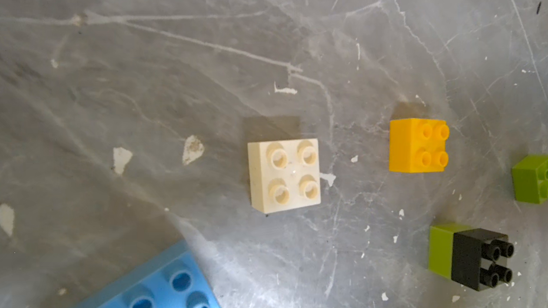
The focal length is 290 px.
Input: Any idea how wide the yellow brick at pixel (418,137) is?
Output: About 35 millimetres.
Input: Work out how far the yellow brick at pixel (418,137) is from the camera's viewpoint.
Output: Depth: 177 millimetres.
